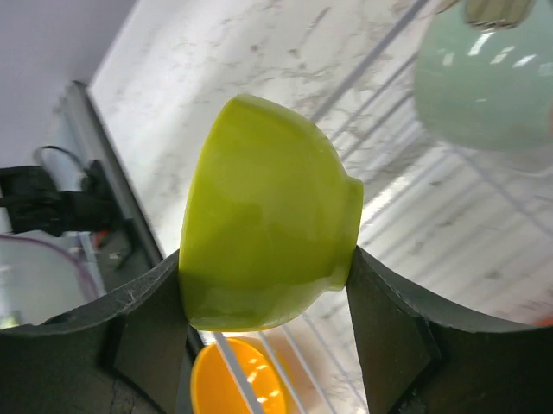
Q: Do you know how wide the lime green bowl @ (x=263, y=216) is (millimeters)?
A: 66 mm
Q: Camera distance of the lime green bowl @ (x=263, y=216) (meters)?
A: 0.111 m
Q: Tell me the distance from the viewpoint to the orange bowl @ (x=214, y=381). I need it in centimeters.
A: 34.7 cm
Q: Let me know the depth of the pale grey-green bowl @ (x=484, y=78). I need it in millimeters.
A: 167 mm
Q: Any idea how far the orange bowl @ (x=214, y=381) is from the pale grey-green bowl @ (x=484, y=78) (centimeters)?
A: 34.6 cm
